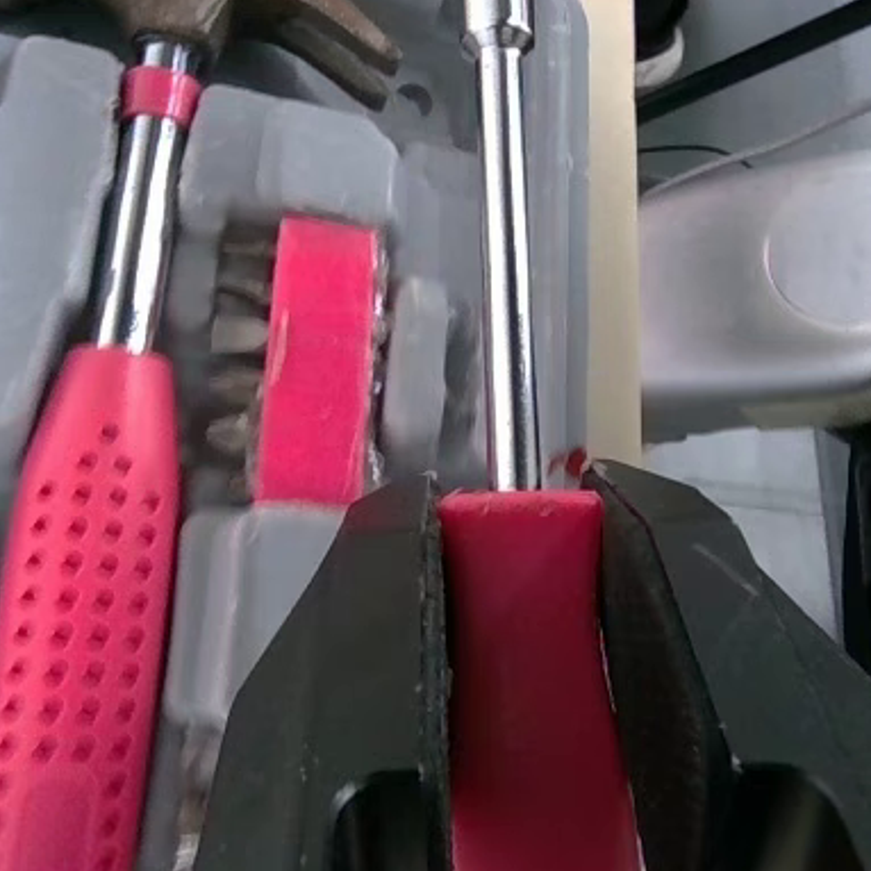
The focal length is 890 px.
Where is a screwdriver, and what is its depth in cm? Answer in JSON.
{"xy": [499, 249], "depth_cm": 9.8}
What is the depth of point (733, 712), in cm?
6.0
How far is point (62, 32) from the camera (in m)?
0.140
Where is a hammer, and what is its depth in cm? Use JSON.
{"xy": [87, 521], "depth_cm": 11.3}
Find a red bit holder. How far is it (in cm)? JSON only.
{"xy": [321, 349], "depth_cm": 12.9}
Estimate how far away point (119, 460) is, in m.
0.118
